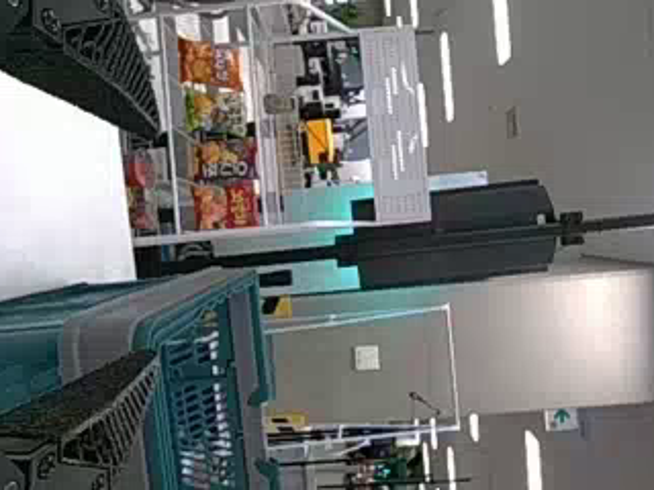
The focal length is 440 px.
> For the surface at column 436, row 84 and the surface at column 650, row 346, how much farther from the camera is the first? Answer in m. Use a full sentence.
Seen from the camera, the surface at column 436, row 84 lies further off than the surface at column 650, row 346 by about 4.10 meters.
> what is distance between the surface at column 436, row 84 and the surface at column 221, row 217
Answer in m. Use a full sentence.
The straight-line distance between the surface at column 436, row 84 and the surface at column 221, row 217 is 5.62 meters.
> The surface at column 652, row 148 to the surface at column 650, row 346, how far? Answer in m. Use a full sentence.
Measured in 3D, the distance from the surface at column 652, row 148 to the surface at column 650, row 346 is 1.04 meters.
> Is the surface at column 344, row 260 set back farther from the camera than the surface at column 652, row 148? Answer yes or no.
no
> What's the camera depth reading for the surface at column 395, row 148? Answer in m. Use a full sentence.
In this image, the depth of the surface at column 395, row 148 is roughly 1.56 meters.
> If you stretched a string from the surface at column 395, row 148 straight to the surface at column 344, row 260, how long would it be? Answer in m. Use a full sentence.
A string stretched from the surface at column 395, row 148 to the surface at column 344, row 260 would measure 0.44 meters.
